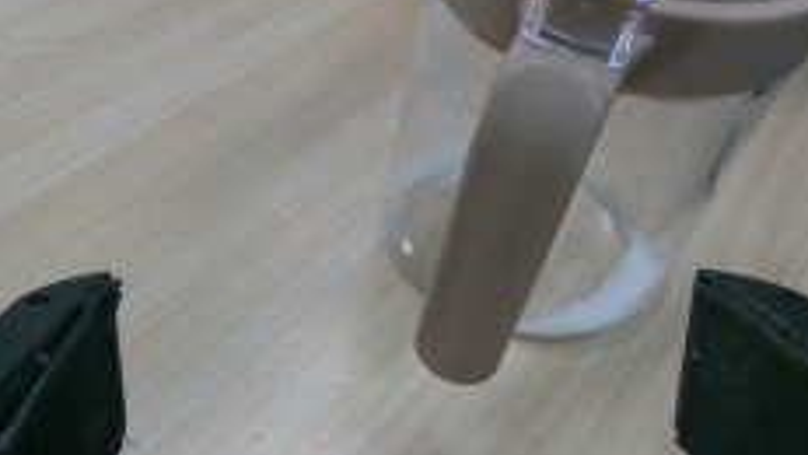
open gripper how much for the beige handle?
Answer:
I'd put it at 0.7 inches.
Quick one: depth of the beige handle?
Answer:
Roughly 4.5 inches.
